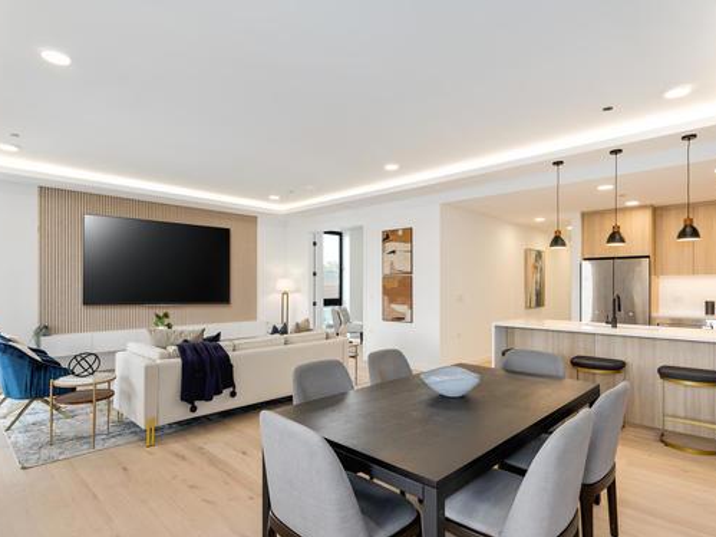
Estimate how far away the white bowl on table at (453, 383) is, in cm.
228.5
